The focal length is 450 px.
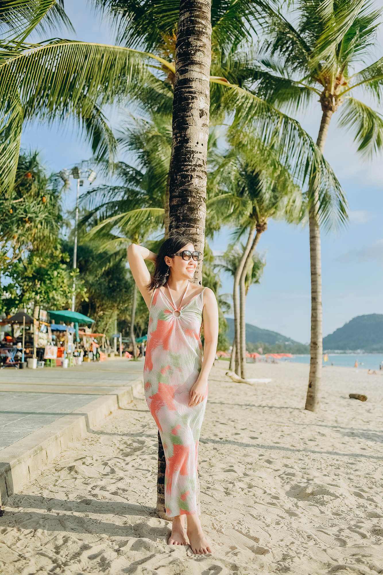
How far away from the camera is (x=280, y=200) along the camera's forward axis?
16.1 meters

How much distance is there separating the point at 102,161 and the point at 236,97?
392cm

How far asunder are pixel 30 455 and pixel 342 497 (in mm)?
2653

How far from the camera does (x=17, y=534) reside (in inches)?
108

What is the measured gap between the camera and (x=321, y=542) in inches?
112

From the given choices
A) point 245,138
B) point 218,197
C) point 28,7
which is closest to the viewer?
point 28,7

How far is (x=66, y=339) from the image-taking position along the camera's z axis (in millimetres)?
18266

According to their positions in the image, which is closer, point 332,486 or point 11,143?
point 332,486

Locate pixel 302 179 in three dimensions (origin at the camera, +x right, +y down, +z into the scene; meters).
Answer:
(1.86, -1.80, 7.52)

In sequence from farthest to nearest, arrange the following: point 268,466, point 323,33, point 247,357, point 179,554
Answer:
point 247,357 → point 323,33 → point 268,466 → point 179,554

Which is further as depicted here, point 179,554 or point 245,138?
point 245,138

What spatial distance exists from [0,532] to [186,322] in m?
1.73

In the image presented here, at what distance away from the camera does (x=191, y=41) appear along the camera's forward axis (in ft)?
11.6

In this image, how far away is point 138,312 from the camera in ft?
120

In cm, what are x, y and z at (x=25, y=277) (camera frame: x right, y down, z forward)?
(-531, -32, 1443)

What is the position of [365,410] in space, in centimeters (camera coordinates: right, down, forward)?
(366, 259, 945)

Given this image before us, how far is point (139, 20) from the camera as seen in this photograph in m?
7.46

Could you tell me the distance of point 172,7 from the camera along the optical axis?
7.03 m

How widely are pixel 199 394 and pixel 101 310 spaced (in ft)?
105

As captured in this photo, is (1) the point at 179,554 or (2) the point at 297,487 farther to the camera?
(2) the point at 297,487

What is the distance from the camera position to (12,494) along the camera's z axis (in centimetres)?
340

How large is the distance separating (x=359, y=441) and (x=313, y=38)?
7.60 meters

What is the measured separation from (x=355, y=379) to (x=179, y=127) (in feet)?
78.3
